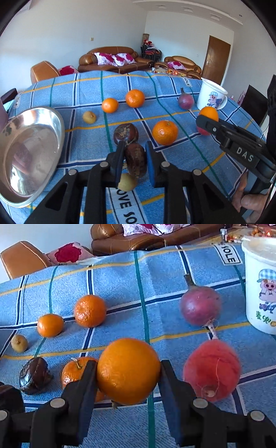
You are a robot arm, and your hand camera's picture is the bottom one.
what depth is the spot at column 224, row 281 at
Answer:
approximately 26.5 cm
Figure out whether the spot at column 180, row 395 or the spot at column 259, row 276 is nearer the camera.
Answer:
the spot at column 180, row 395
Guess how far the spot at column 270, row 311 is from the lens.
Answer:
approximately 18.0 cm
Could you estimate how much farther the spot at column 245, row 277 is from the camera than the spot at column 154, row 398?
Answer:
approximately 8.7 cm
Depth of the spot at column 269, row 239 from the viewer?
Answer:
approximately 18.8 cm
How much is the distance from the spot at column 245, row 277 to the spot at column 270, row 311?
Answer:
approximately 10.2 cm
